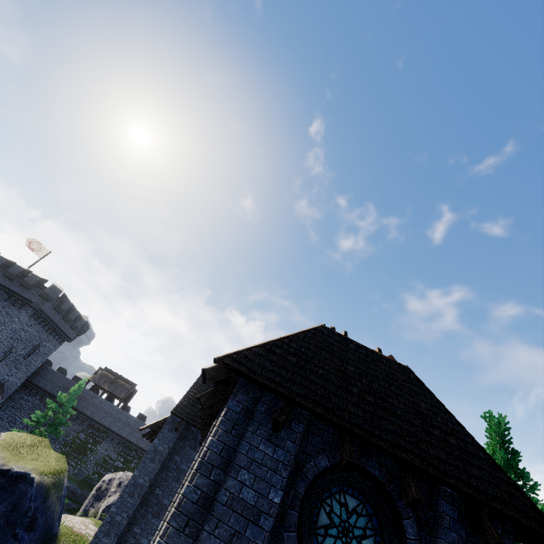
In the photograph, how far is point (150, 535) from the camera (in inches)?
493

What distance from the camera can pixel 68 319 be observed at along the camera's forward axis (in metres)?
36.5

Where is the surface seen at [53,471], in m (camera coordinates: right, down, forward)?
(-3.75, 3.42, 4.66)

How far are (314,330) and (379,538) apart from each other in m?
4.64

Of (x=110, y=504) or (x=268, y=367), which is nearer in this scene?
(x=268, y=367)

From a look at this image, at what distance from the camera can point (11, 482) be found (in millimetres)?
4133

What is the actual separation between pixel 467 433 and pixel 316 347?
4.06 meters

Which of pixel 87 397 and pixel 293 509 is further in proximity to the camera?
pixel 87 397

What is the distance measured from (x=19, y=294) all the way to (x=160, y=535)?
129 ft

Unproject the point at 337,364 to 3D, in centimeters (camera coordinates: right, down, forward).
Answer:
(170, 242, 712)

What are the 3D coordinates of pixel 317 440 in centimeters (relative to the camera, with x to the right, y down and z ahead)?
(92, 343, 552)

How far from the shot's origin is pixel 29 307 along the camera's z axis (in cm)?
3170

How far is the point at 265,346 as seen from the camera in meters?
6.55

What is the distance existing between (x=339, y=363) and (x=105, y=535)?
552 inches

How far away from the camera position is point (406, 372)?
8.23 m

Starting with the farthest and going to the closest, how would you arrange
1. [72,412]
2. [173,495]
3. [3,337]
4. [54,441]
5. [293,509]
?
[54,441] → [72,412] → [3,337] → [173,495] → [293,509]

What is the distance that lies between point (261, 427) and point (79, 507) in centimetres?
3754

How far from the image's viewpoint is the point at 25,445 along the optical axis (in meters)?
5.45

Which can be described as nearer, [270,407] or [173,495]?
[270,407]

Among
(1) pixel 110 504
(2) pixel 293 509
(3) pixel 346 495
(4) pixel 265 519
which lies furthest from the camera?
(1) pixel 110 504

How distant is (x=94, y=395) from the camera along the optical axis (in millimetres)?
39344

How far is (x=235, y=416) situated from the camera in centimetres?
540

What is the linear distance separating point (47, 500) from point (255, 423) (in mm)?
3438
